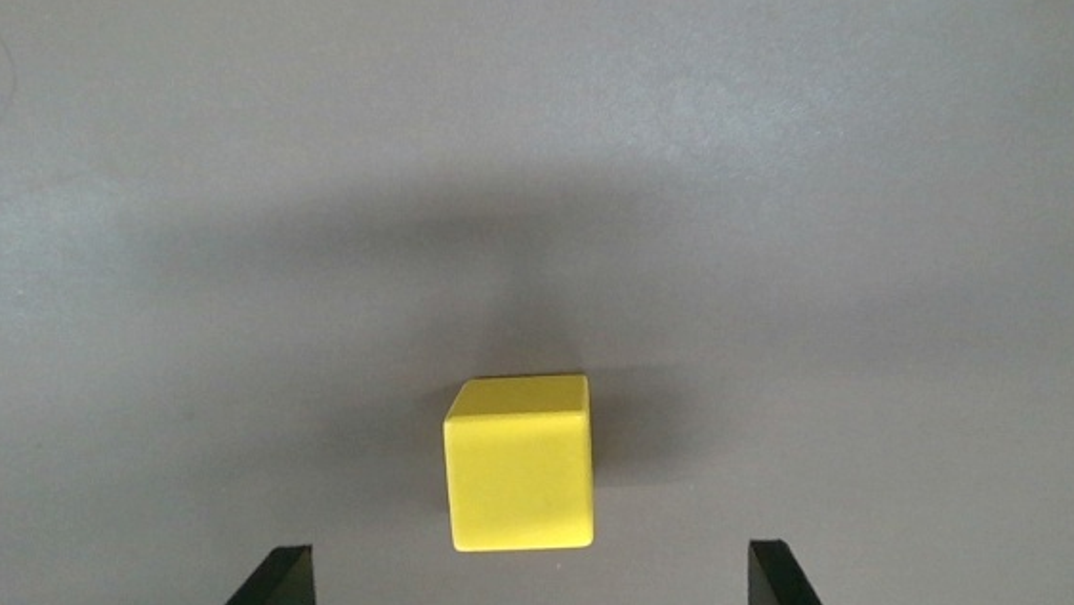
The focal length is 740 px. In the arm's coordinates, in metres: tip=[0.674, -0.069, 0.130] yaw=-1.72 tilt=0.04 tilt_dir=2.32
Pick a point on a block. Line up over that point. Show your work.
Block: pixel (521, 462)
Where the gripper would land: (552, 425)
Offset right in the picture ≈ -0.011 m
Offset up in the picture ≈ -0.013 m
Picture right, in the arm's axes = (cos(yaw), sin(yaw)) = (cos(-1.72), sin(-1.72)) = (-0.149, -0.989)
Picture up, in the arm's axes = (-sin(yaw), cos(yaw)) = (0.989, -0.149)
Move = offset right × picture right + offset up × picture up = -0.011 × (-0.149, -0.989) + (-0.013) × (0.989, -0.149) = (-0.011, 0.013) m
New position = tip + move = (0.674, -0.069) + (-0.011, 0.013) = (0.663, -0.056) m
Length of the move = √((-0.011)² + 0.013²) = 0.017 m
Lined up before moving (within 0.02 m)? 0.017 < 0.02, so yes
